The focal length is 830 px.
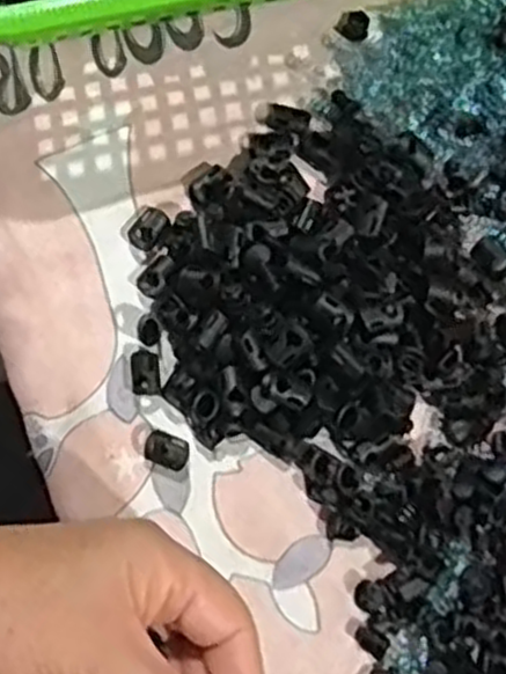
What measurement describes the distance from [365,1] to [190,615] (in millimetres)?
304

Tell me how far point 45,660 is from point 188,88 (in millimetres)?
266

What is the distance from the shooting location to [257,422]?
37.6cm

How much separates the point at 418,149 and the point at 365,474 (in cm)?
15.3

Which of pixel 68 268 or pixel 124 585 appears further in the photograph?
pixel 68 268

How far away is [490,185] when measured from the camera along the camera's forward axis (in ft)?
1.334

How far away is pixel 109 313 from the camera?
0.380 meters

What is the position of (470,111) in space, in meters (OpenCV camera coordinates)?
(0.100, -0.107, 0.402)

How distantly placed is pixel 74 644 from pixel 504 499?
0.690 ft

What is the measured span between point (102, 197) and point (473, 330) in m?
0.181

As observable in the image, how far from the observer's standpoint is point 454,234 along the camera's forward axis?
16.08 inches

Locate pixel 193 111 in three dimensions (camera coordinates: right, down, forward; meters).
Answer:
(-0.030, -0.111, 0.398)

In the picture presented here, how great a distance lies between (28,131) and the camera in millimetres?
381

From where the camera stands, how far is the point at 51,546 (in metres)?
0.272

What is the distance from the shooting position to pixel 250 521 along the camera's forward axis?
15.03 inches

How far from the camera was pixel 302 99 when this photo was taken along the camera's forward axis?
40.8 centimetres

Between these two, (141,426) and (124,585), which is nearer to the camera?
(124,585)

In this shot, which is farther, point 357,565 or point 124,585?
point 357,565

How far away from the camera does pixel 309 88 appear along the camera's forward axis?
409 mm

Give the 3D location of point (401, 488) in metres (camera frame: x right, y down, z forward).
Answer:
(0.061, 0.064, 0.381)

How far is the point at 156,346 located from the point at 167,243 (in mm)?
48
